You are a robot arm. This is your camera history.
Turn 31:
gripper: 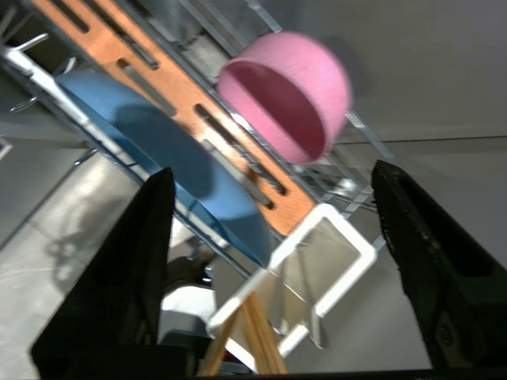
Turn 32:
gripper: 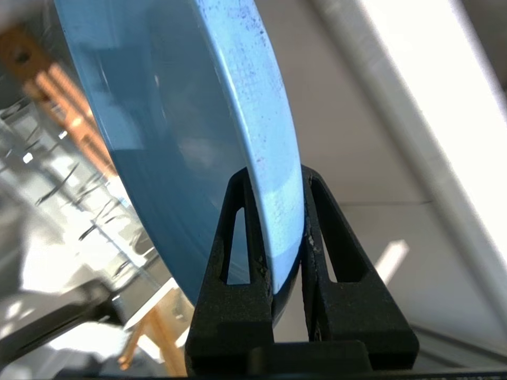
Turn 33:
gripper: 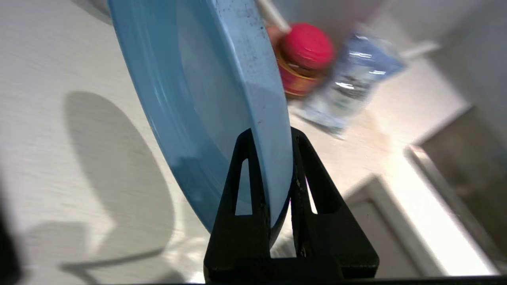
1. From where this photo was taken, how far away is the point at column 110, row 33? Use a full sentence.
Seen from the camera, the point at column 110, row 33 lies at a depth of 39.8 cm.
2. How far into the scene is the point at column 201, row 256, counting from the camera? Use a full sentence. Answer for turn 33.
The camera's distance to the point at column 201, row 256 comes out to 29.7 cm.
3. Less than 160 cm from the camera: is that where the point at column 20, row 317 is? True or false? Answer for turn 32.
true
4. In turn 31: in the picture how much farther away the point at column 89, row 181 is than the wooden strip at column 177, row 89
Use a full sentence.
The point at column 89, row 181 is more remote from the camera than the wooden strip at column 177, row 89 by 57.3 cm.
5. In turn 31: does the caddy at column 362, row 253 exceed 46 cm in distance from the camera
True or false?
false
